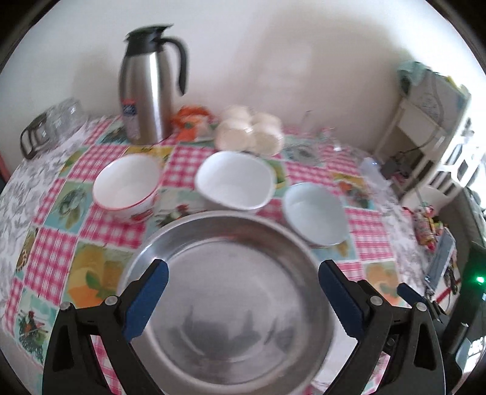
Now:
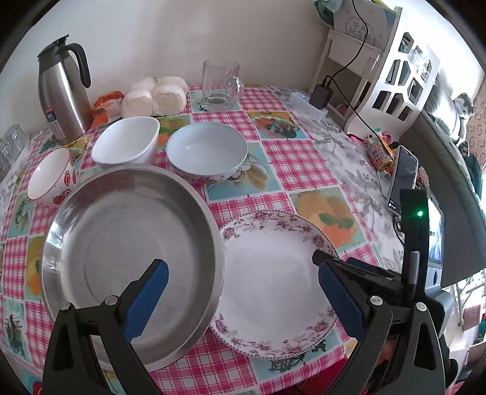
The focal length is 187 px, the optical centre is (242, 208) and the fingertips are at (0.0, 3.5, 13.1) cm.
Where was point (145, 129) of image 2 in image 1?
[260, 177]
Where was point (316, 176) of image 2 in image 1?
[381, 249]
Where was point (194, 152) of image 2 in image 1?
[301, 212]
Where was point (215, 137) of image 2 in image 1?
[319, 201]
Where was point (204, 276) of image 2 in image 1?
[316, 343]
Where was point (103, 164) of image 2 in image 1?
[209, 199]
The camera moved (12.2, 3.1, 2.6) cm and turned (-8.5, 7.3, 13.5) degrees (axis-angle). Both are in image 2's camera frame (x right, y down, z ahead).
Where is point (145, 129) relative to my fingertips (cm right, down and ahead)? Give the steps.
In image 1: (260, 177)
Lens distortion: too large to triangulate
Depth ≈ 26.2 cm
Right of the camera ≈ -16.3 cm
Down from the camera ≈ -13.3 cm
From the fingertips = (right, down, depth) − fingertips = (-16.3, -13.3, 26.2) − (0.0, 3.5, 13.1) = (-16.3, -16.8, 13.1) cm
Between the fingers? no
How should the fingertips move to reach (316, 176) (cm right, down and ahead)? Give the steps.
In image 1: (381, 249)
Lens distortion: too large to triangulate
Depth ≈ 32.5 cm
Right of the camera ≈ 13.9 cm
Down from the camera ≈ -6.0 cm
From the fingertips = (right, down, depth) − fingertips = (13.9, -6.0, 32.5) − (0.0, 3.5, 13.1) = (13.9, -9.5, 19.4) cm
Between the fingers? no
